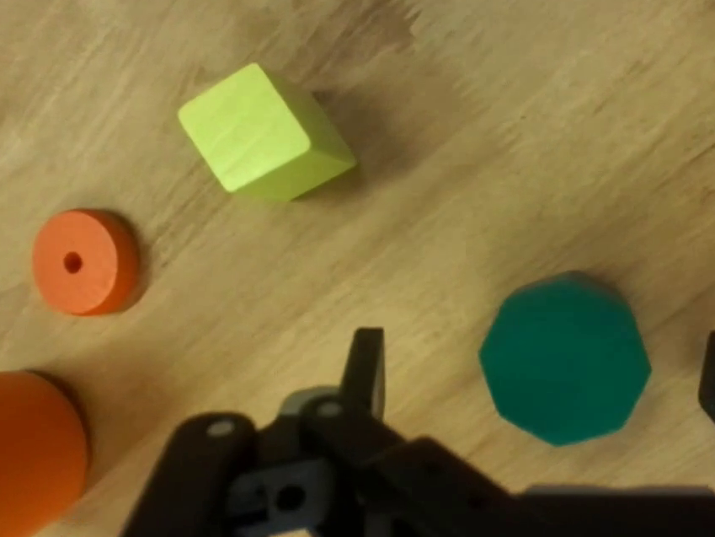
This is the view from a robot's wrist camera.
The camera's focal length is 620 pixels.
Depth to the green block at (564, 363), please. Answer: around 135 mm
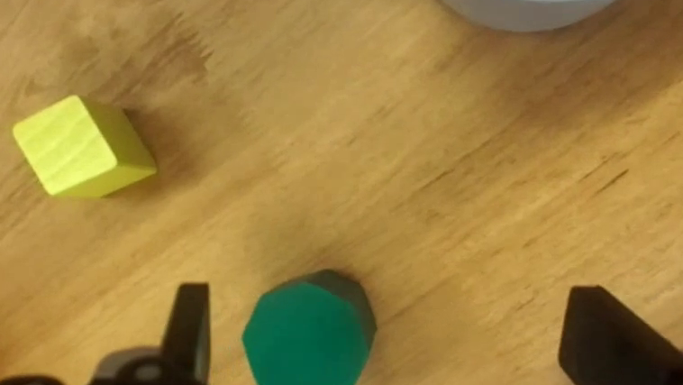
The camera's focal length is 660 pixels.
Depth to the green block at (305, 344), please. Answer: around 195 mm
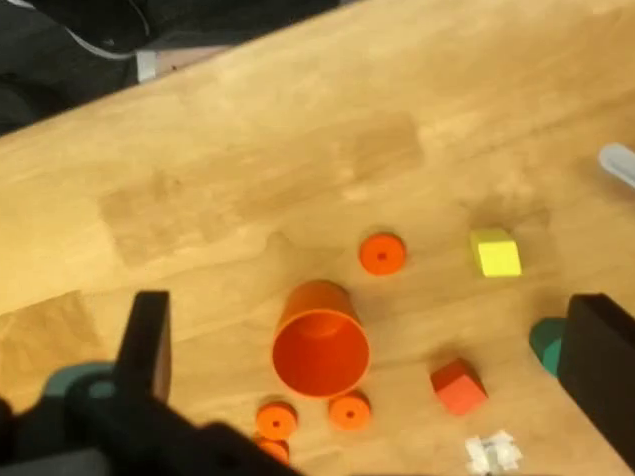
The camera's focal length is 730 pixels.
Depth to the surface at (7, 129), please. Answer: around 1128 mm
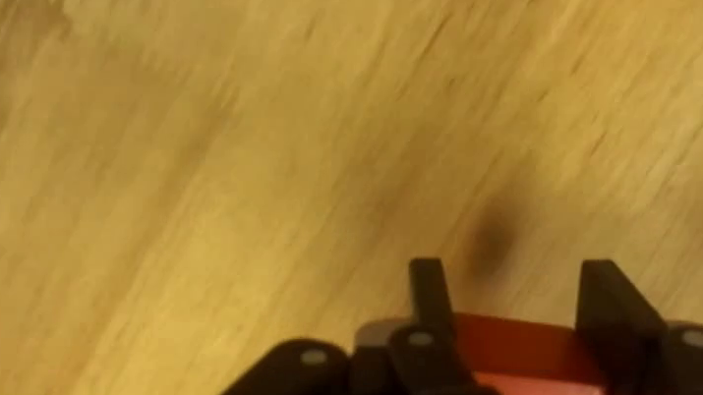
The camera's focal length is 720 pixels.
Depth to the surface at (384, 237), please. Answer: around 193 mm
